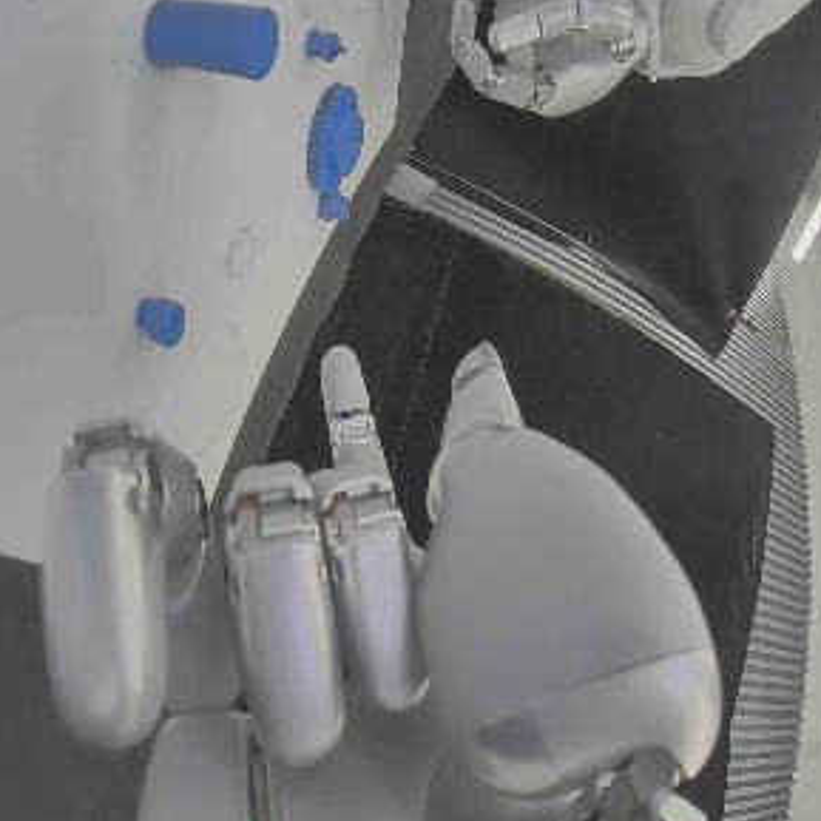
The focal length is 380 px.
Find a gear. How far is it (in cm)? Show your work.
Position in the image: (333, 140)
Endpoints: (335, 86), (335, 220)
Size in the image = 220 - 86 = 134 px
True size ≈ 7.7 cm
Distance from the camera = focal length * true size / size in the image = 380 * 7.7 / 134 = 21.8 cm
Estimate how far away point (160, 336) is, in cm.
10.7
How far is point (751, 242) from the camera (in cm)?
85.8
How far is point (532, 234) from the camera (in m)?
1.039
